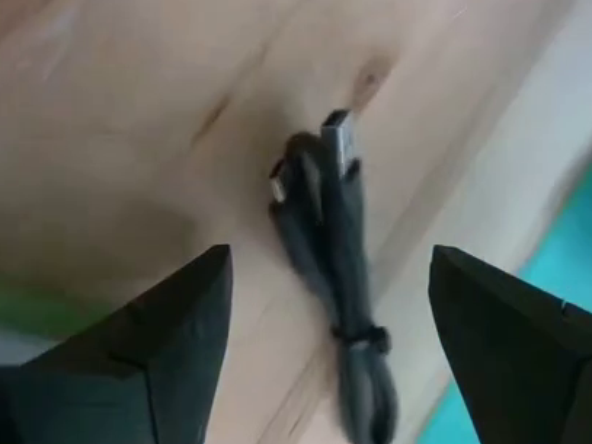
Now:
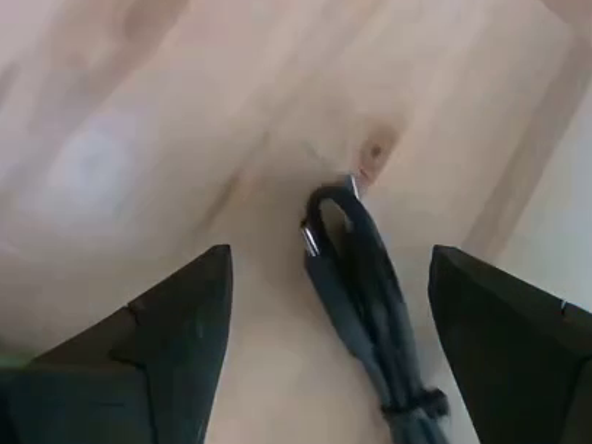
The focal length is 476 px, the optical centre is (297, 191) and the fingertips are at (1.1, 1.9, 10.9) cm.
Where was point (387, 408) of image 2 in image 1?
[336, 331]
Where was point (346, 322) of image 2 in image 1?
[308, 269]
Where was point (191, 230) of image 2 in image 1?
[174, 156]
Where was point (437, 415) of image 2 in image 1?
[381, 352]
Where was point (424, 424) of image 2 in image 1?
[368, 356]
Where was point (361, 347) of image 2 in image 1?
[320, 289]
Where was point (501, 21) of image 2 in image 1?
out of view
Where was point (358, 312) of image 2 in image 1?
[321, 264]
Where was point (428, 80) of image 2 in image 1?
[427, 9]
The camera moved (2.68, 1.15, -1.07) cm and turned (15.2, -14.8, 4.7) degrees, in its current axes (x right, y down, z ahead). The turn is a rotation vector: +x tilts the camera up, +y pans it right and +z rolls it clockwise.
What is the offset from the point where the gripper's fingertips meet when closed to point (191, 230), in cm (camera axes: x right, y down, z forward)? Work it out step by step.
In image 1: (174, 156)
Lens distortion: small
Without the rotation = (174, 156) rotated by (-15.2, 14.8, -4.7) degrees = (302, 288)
Disparity in x = 302 - 191 = 111 px
Pixels from centre = 302 - 297 = 5 px
Depth = (focal length × move right - pixels from centre × move ahead) / disparity = (476 × 2.68 - 5 × (-1.07)) / 111 = (1275.68 - (-5.35)) / 111 = 1281.03 / 111 = 11.5 cm
Right of the camera = (x - centre x) × depth / focal length = (191 - 297) × 11.5 / 476 = -2.6 cm
Down from the camera = (y - centre y) × depth / focal length = (230 - 191) × 11.5 / 476 = 0.9 cm
From the fingertips = (right, down, depth) - fingertips = (-2.6, 0.9, 11.5) - (1.1, 1.9, 10.9) = (-3.7, -1.0, 0.6) cm
Between the fingers? maybe
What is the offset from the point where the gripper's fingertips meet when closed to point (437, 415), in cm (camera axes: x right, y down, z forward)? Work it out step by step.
In image 1: (381, 352)
Lens distortion: small
Without the rotation = (381, 352) rotated by (-15.2, 14.8, -4.7) degrees = (564, 521)
Disparity in x = 564 - 437 = 127 px
Pixels from centre = 564 - 297 = 267 px
Depth = (focal length × move right - pixels from centre × move ahead) / disparity = (476 × 2.68 - 267 × (-1.07)) / 127 = (1275.68 - (-285.69)) / 127 = 1561.37 / 127 = 12.3 cm
Right of the camera = (x - centre x) × depth / focal length = (437 - 297) × 12.3 / 476 = 3.6 cm
Down from the camera = (y - centre y) × depth / focal length = (415 - 191) × 12.3 / 476 = 5.8 cm
From the fingertips = (right, down, depth) - fingertips = (3.6, 5.8, 12.3) - (1.1, 1.9, 10.9) = (2.5, 3.9, 1.4) cm
Between the fingers? no
